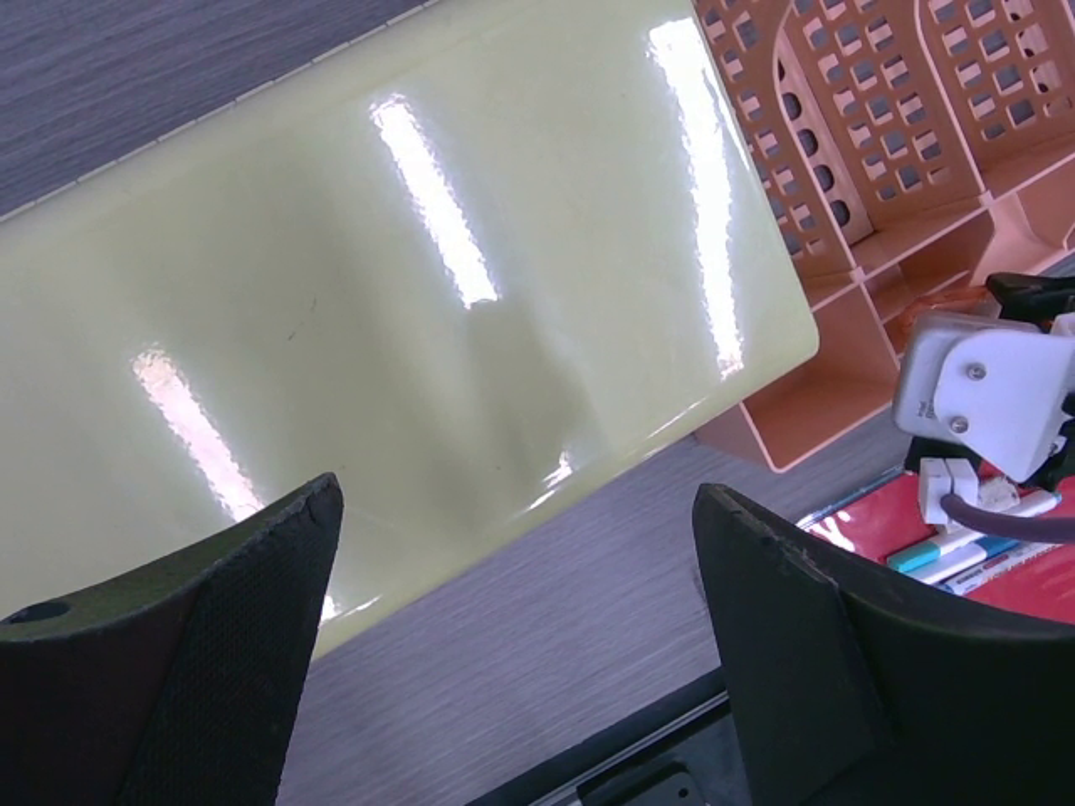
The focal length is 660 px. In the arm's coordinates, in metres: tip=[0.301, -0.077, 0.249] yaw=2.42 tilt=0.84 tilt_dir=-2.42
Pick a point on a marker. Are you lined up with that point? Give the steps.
Marker: at (934, 544)
Where the gripper would land if lowered vertically: (503, 460)
Error right in the picture ≈ 0.288 m
Error up in the picture ≈ -0.082 m
Picture right, in the arm's axes = (cos(yaw), sin(yaw)) = (cos(2.42), sin(2.42)) = (-0.751, 0.661)
Picture up, in the arm's axes = (-sin(yaw), cos(yaw)) = (-0.661, -0.751)
Move = error right · picture right + error up · picture up = 0.288 · (-0.751, 0.661) + (-0.082) · (-0.661, -0.751) = (-0.162, 0.252) m
Goal = tip + move = (0.301, -0.077) + (-0.162, 0.252) = (0.139, 0.175) m
Length of the move = √((-0.162)² + 0.252²) = 0.300 m
Lined up (within 0.02 m)? 0.300 ≥ 0.02, so no
